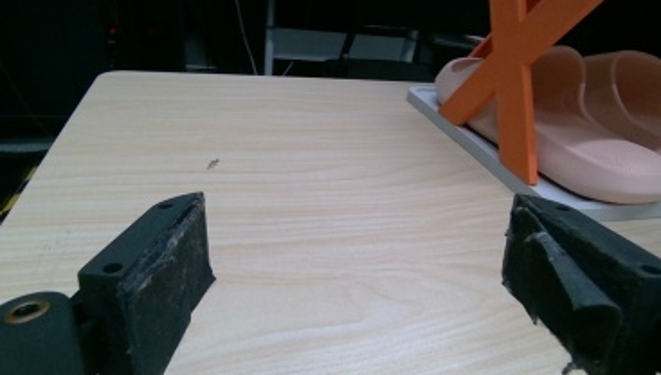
- Check whether the distance from the camera to the spot at pixel (45, 100) exceeds 2000 mm. Write 1 for yes and 0 for no.
- 0
- Is the spot at pixel (195, 54) more than 1000 mm from where the picture was taken? Write 1 for yes and 0 for no.
- 1
- What distance is the spot at pixel (281, 182) from the camera at? Answer in a sentence.
- Looking through the camera, the spot at pixel (281, 182) is about 277 mm away.
